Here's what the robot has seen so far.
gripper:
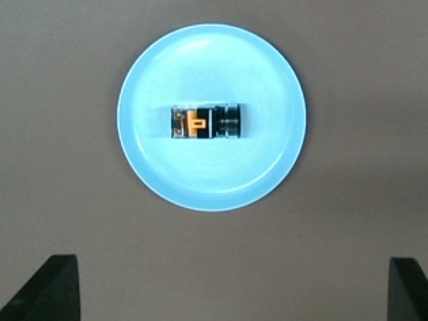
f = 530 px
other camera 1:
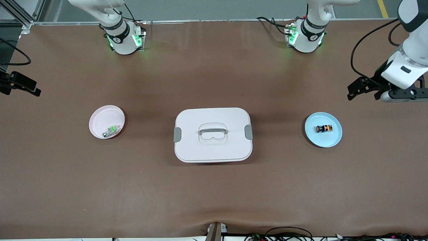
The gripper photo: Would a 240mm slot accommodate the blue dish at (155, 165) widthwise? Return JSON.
{"estimate": true}

